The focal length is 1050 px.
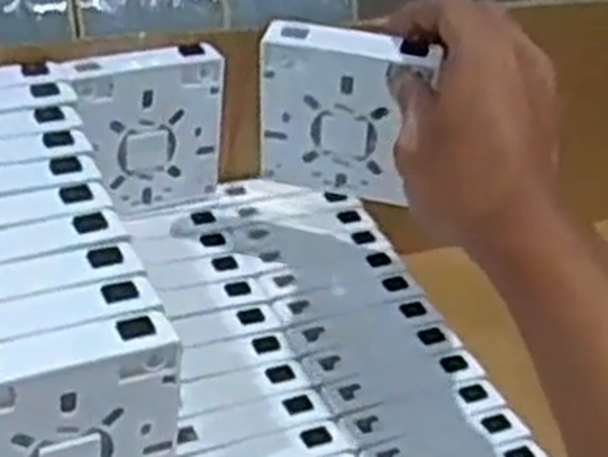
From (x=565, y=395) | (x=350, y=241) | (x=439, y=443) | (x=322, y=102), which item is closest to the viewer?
(x=565, y=395)

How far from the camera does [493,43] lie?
0.442 m

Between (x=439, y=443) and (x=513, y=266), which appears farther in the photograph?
(x=439, y=443)

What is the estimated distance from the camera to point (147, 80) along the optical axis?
54.8 centimetres

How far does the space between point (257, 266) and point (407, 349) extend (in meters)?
0.096

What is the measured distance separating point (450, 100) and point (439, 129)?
0.49 inches

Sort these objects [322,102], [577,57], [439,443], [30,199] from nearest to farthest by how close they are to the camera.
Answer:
[30,199], [439,443], [322,102], [577,57]

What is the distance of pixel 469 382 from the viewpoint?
51.1 centimetres

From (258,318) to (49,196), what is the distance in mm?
137

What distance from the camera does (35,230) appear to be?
0.418 m

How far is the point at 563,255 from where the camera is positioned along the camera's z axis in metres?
0.380

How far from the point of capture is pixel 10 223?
42.1 cm

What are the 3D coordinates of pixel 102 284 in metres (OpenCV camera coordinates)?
(-0.077, 0.021, 0.396)

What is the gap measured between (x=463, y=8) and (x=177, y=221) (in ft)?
0.682

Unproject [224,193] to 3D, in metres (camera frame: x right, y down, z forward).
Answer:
(-0.047, -0.021, 0.621)

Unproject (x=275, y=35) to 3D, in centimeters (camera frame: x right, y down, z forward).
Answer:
(-1.4, -9.2, 50.8)

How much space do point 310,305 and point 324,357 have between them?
3.9 cm

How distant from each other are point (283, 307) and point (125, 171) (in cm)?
11.7

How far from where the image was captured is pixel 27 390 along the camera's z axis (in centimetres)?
35.9

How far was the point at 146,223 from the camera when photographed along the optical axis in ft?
1.894

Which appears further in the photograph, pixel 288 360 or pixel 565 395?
pixel 288 360

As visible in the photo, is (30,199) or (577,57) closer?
(30,199)

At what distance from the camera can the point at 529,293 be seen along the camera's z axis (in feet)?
1.267
